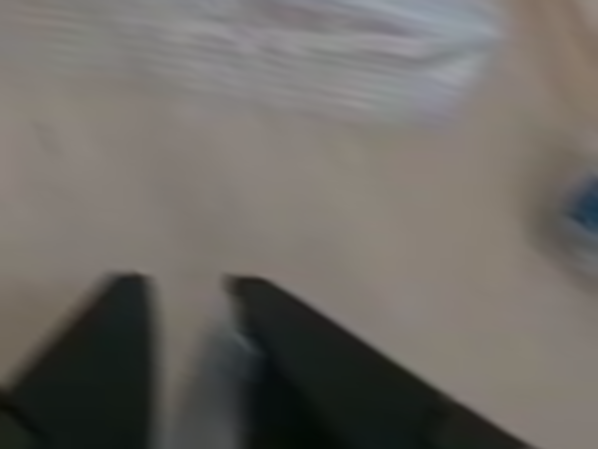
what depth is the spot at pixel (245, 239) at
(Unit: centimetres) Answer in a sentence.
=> Its depth is about 12.6 centimetres.
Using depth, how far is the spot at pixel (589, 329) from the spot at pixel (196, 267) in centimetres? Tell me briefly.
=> approx 6.1 centimetres
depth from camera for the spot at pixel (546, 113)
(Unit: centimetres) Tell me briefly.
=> Maybe 14.9 centimetres.
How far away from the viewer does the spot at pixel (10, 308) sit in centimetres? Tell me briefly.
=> Close to 11.2 centimetres.
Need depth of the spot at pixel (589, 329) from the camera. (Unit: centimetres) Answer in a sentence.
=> I'd estimate 15.2 centimetres.
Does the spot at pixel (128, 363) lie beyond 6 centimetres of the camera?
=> yes
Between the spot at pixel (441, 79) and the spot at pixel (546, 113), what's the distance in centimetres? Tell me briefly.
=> Straight line: 1.8 centimetres.
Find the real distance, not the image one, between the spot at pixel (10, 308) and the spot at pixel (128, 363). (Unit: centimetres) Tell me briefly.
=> 3.5 centimetres
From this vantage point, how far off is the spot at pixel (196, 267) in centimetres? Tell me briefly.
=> Depth: 12.3 centimetres.
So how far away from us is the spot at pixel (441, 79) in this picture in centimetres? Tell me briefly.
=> Depth: 13.9 centimetres.
